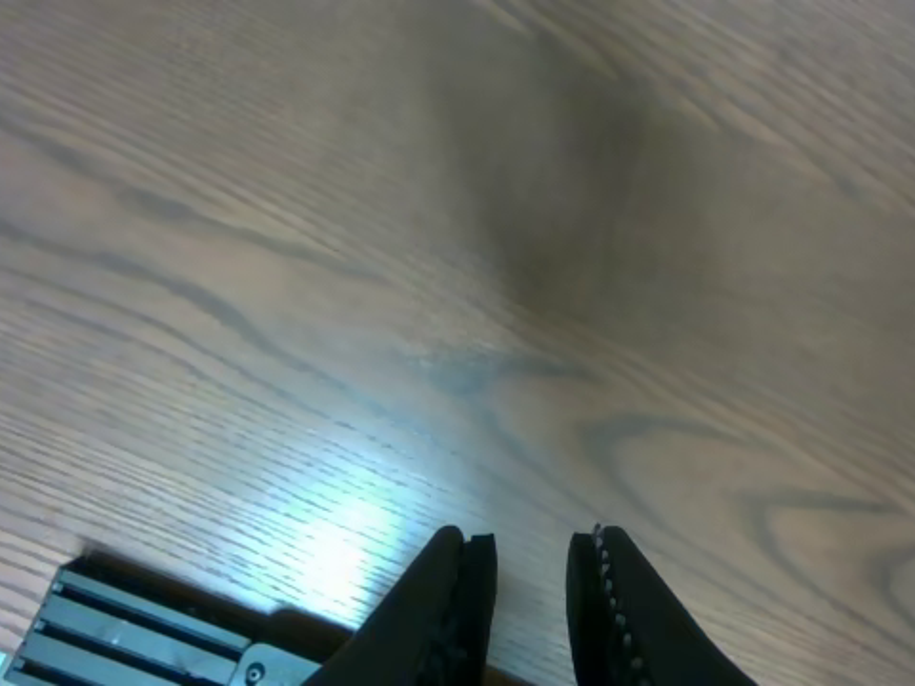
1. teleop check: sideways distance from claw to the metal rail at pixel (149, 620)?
7.9 in to the left.
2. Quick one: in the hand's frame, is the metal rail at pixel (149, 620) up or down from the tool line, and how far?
7.8 in down.
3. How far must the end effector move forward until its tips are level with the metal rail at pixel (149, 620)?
6.0 in.
